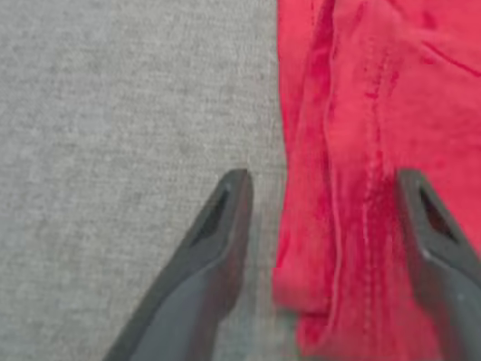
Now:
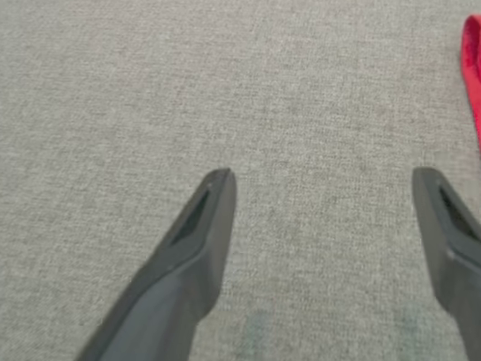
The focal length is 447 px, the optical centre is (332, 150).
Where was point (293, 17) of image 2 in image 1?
out of view
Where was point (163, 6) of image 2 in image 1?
out of view
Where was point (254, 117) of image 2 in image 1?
[39, 80]
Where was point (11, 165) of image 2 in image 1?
out of view
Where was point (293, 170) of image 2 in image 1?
[84, 156]
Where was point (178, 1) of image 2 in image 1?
out of view
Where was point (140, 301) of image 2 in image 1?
on the gripper
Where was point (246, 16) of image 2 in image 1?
out of view
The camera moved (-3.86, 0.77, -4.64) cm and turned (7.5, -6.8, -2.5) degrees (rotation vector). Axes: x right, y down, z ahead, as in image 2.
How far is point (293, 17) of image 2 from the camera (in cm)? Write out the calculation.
In image 1: out of view, so can't triangulate
Depth ≈ 24.0 cm
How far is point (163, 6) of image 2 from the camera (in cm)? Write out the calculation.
In image 1: out of view, so can't triangulate
Depth ≈ 25.4 cm
